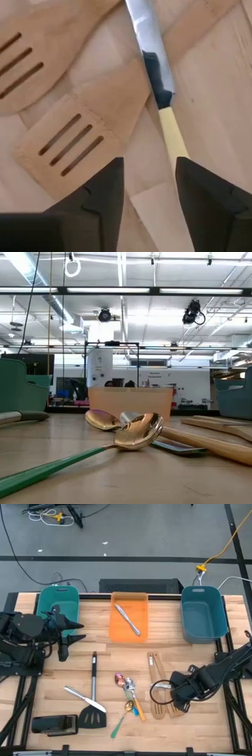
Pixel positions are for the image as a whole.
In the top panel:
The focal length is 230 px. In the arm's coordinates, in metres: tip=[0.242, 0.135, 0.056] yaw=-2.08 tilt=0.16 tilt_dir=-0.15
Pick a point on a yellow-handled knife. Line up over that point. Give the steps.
Yellow-handled knife: at (156, 73)
Going straight down, the gripper lands at: (150, 132)
Gap right in the picture ≈ 0.003 m
Gap up in the picture ≈ 0.044 m
Picture right, in the arm's axes = (cos(yaw), sin(yaw)) = (cos(-2.08), sin(-2.08)) = (-0.487, -0.873)
Picture up, in the arm's axes = (-sin(yaw), cos(yaw)) = (0.873, -0.487)
Move = gap right · picture right + gap up · picture up = 0.003 · (-0.487, -0.873) + 0.044 · (0.873, -0.487) = (0.037, -0.024) m
New position = tip + move = (0.242, 0.135) + (0.037, -0.024) = (0.279, 0.111) m
Distance to move = √(0.037² + (-0.024)²) = 0.044 m
Lined up to begin with (within 0.02 m)? 0.044 ≥ 0.02, so no
